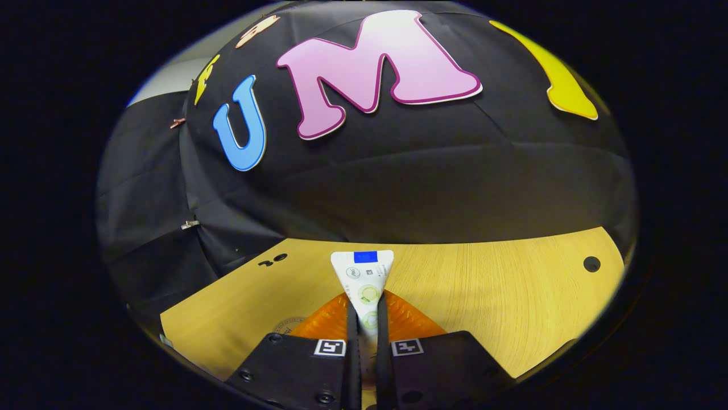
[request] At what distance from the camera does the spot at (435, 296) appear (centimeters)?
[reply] It's 24.8 centimeters away.
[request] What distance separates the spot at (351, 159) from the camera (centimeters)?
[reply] The depth is 34.6 centimeters.
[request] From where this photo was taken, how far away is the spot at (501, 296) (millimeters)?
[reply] About 185 millimeters.
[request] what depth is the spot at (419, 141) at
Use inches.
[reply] Somewhere near 10.8 inches.
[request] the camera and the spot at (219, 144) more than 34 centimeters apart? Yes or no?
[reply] Yes
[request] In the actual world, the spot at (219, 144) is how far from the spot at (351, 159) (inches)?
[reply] Somewhere around 22.6 inches.
